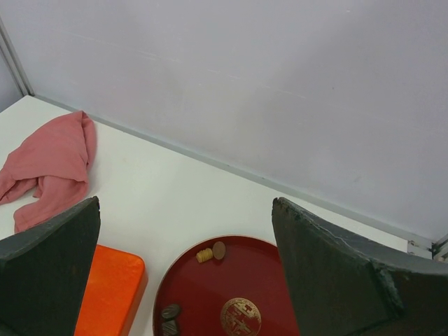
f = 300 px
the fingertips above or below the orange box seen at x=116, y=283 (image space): above
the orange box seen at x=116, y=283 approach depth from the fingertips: 0.087 meters
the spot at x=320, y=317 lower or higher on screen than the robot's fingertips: lower
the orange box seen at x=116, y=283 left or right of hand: left
